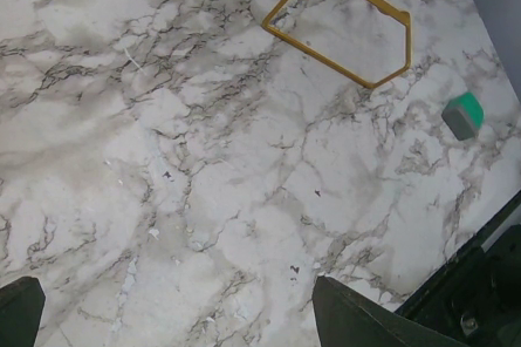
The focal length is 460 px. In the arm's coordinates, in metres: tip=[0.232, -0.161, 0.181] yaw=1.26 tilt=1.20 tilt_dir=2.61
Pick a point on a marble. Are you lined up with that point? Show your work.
Marble: pixel (159, 162)
Going straight down, the gripper lands at: (61, 321)
Offset right in the image ≈ 0.063 m
Offset up in the image ≈ 0.120 m
Image right, in the arm's axes = (cos(yaw), sin(yaw)) = (cos(1.26), sin(1.26)) = (0.306, 0.952)
Image up, in the arm's axes = (-sin(yaw), cos(yaw)) = (-0.952, 0.306)
Move = offset right * image right + offset up * image up = 0.063 * (0.306, 0.952) + 0.120 * (-0.952, 0.306) = (-0.095, 0.097) m
New position = tip + move = (0.232, -0.161) + (-0.095, 0.097) = (0.137, -0.064) m
Distance to move = sqrt((-0.095)^2 + 0.097^2) = 0.136 m
Lined up (within 0.02 m)? 0.136 >= 0.02, so no
